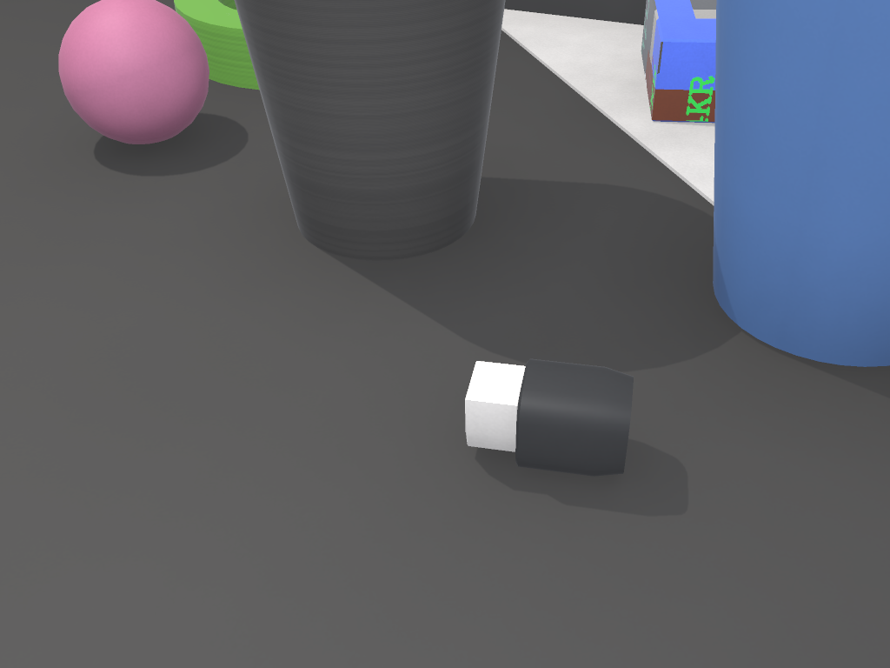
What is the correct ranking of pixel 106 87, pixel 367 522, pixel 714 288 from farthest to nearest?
pixel 106 87, pixel 714 288, pixel 367 522

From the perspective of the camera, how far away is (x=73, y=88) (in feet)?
1.005

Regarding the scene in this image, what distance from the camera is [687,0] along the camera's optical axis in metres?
0.351

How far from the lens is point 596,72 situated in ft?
1.231

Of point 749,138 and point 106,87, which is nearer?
point 749,138

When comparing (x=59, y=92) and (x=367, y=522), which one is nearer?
(x=367, y=522)

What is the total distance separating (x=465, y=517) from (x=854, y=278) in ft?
0.330

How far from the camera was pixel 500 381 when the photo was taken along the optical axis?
19.6 centimetres

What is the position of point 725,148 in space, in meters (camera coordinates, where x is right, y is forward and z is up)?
(0.065, 0.216, 0.043)

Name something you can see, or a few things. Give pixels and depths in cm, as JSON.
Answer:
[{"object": "plug", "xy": [552, 415], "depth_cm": 18.7}]

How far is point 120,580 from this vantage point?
0.584 ft

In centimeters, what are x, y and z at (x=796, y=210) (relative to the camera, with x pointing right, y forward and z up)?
(7.6, 20.2, 2.7)

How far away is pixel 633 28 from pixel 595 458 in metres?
0.283

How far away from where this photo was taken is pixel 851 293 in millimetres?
208

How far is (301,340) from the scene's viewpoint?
23.8 centimetres

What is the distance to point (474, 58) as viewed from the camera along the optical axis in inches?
9.37

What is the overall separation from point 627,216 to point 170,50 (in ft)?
0.518

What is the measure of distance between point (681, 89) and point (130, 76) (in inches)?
7.34
